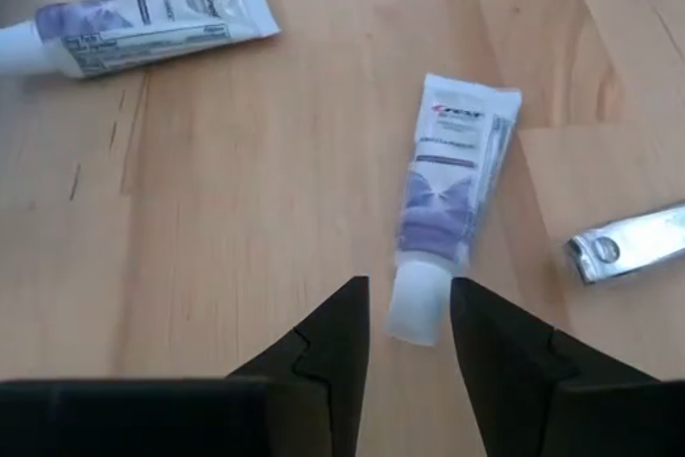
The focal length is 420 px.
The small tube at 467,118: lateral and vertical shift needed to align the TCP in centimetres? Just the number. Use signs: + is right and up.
(2.2, 4.0)

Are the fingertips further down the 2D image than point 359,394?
no

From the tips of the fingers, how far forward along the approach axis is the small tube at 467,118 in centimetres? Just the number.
5.3

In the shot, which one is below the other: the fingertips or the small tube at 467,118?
the fingertips

